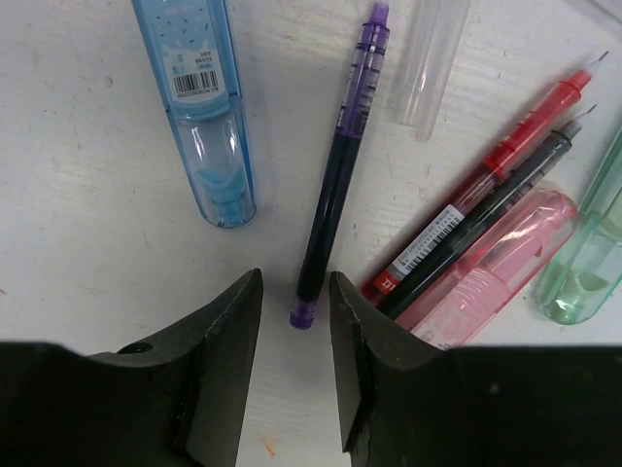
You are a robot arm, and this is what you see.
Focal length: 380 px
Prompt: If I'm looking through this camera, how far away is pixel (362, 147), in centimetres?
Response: 13.4 centimetres

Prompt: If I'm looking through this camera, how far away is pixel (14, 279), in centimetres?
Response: 15.3 centimetres

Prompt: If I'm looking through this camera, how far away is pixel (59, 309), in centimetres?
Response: 15.8 centimetres

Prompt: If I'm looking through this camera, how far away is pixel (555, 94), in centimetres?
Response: 12.3 centimetres

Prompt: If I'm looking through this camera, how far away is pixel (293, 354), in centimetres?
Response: 16.4 centimetres

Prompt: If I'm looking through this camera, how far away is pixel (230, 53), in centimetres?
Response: 11.6 centimetres

